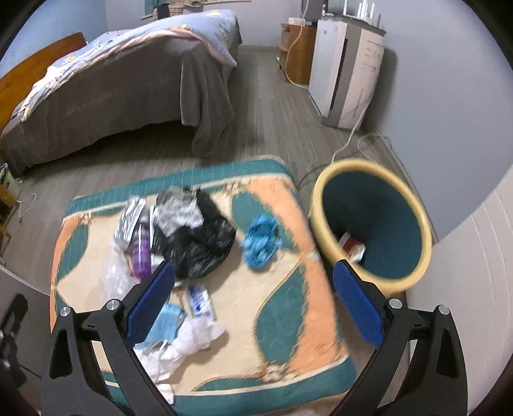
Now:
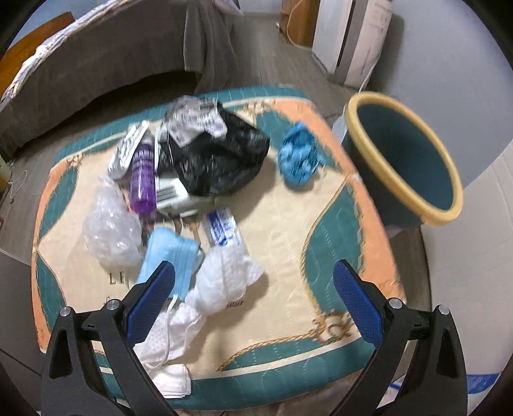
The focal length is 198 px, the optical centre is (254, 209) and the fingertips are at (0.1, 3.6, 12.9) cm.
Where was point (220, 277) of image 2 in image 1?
[191, 335]
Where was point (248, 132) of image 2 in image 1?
[220, 223]
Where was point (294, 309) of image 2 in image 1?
[245, 357]
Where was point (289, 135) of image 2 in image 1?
[252, 226]
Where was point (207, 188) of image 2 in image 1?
[187, 271]
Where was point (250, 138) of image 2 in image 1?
[220, 230]
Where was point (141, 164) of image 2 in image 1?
[139, 242]
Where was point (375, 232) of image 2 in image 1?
[320, 305]
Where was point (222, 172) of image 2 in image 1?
[199, 258]
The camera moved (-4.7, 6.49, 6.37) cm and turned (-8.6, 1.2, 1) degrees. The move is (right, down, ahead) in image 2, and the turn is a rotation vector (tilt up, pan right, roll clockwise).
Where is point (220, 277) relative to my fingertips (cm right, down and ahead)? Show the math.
Match in image 1: (191, 335)
Lens distortion: too large to triangulate
Depth by eye ≈ 13.2 cm
Right of the camera ≈ -2.4 cm
Down from the camera ≈ 4.9 cm
Offset = (right, down, depth) - fingertips = (-2.4, 4.9, 13.2) - (0.1, 3.6, 12.9) = (-2.5, 1.3, 0.3) cm
If I closed now, would that point be between the fingertips? maybe
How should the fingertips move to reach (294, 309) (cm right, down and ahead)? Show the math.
Match in image 1: (245, 357)
Lens distortion: too large to triangulate
Depth by eye ≈ 15.3 cm
Right of the camera ≈ 3.5 cm
Down from the camera ≈ 8.7 cm
Offset = (right, down, depth) - fingertips = (3.5, 8.7, 15.3) - (0.1, 3.6, 12.9) = (3.4, 5.1, 2.4) cm
If I closed now, would that point be between the fingertips? no
